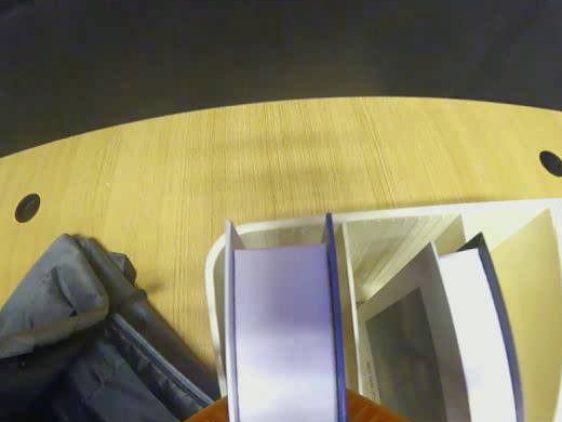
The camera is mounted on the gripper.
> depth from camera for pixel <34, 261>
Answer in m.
0.411 metres
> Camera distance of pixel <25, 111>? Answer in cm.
39.6 centimetres
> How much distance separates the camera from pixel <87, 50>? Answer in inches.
13.1 inches
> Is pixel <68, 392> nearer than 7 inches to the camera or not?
no
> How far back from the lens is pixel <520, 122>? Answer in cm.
48.3 centimetres
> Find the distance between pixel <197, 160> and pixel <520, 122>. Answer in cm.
54.1 centimetres
